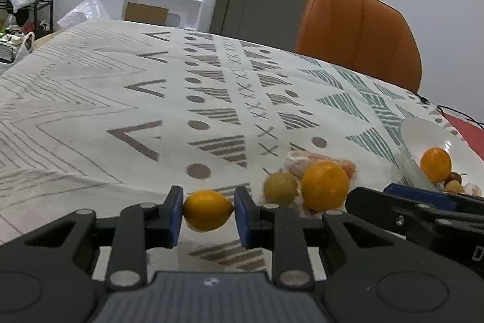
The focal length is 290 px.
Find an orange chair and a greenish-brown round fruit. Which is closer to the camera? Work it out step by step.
Orange chair: pixel (357, 35), depth: about 74.9 cm
Greenish-brown round fruit: pixel (280, 188), depth: about 19.7 cm
Comparison: 19.7 < 74.9
Answer: greenish-brown round fruit
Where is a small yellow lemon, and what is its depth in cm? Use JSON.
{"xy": [207, 209], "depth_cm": 12.8}
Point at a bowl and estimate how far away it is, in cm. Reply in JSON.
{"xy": [415, 132], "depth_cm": 29.9}
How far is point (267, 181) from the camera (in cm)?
20.4
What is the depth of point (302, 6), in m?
1.574
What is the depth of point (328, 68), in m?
0.487
